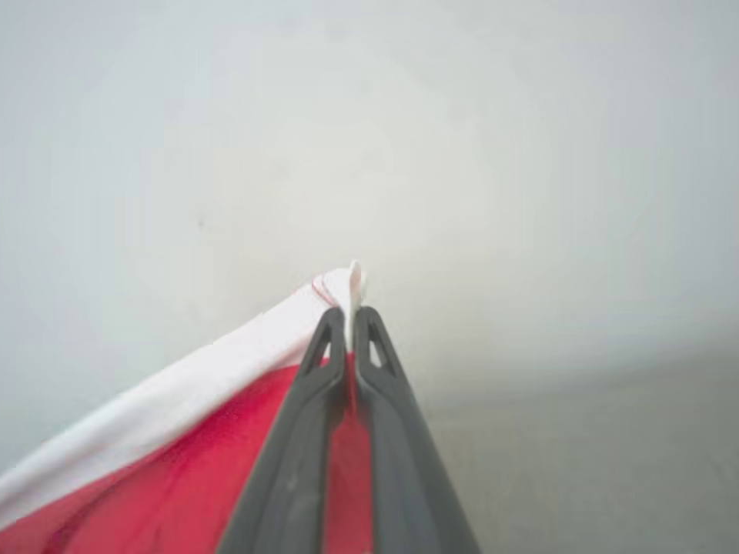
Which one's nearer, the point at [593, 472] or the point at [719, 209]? Should be the point at [593, 472].
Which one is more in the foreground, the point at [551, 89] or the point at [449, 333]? It looks like the point at [551, 89] is nearer.
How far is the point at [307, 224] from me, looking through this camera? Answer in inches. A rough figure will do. Approximately 16 in.
